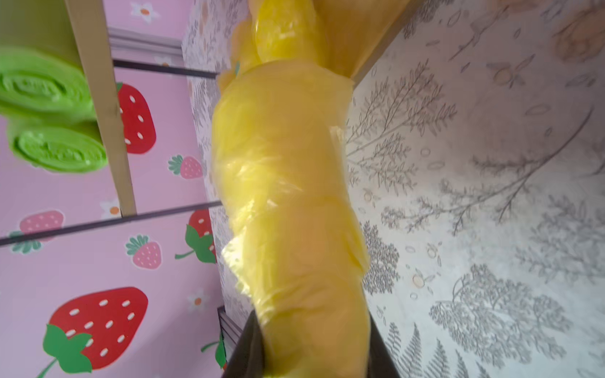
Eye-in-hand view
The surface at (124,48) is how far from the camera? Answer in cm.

65.3 cm.

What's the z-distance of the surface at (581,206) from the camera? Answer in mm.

111 mm.

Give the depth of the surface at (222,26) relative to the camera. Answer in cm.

42.9 cm.

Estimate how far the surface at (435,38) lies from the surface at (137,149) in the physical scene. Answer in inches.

28.6 in.

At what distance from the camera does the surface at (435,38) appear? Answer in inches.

6.0 in.

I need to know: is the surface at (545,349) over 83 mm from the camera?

Yes.

